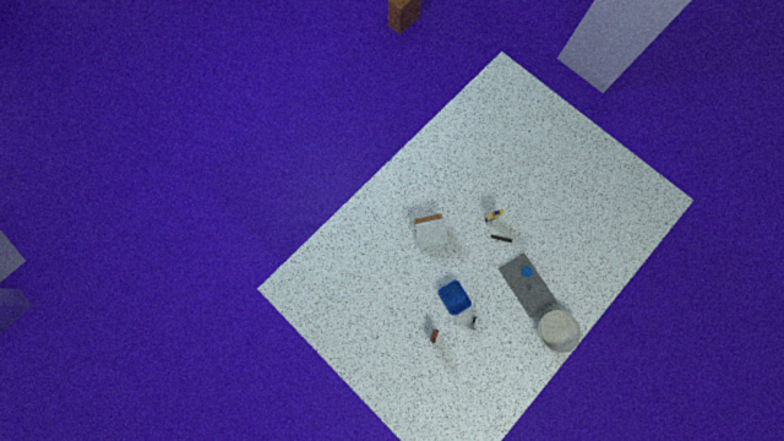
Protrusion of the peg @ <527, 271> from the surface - 0.4 in
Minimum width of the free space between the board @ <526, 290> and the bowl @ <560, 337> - 0.6 in
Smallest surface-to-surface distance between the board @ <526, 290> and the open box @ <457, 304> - 4.6 in
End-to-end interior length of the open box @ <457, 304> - 2.9 in
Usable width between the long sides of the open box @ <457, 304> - 2.2 in
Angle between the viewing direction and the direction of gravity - 14°
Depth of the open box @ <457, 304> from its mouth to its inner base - 1.0 in
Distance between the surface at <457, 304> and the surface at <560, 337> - 11.1 in
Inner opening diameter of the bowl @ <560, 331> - 4.0 in
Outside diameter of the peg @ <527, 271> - 1.1 in
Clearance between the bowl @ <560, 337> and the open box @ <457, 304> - 7.0 in
